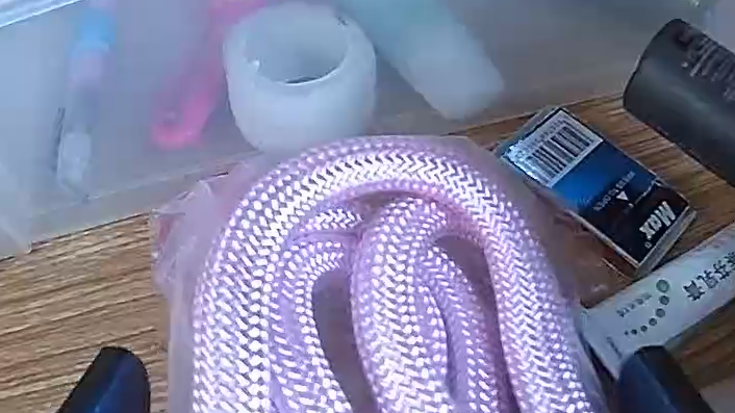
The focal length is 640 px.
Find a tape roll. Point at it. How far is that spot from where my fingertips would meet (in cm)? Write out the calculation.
Where the fingertips would meet: pixel (383, 349), depth ~ 13.1 cm
Tape roll: pixel (300, 65), depth ~ 13.5 cm
Ahead = object depth - fingertip depth = 13.5 - 13.1 = 0.4 cm
Right of the fingertips ~ -1.8 cm
Down from the fingertips ~ -6.0 cm
Distance = sqrt(ahead**2 + right**2 + down**2) = sqrt(0.4**2 + (-1.8)**2 + (-6.0)**2) = 6.3 cm
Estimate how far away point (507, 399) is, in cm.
9.8
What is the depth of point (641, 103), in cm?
13.4
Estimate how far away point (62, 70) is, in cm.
11.1
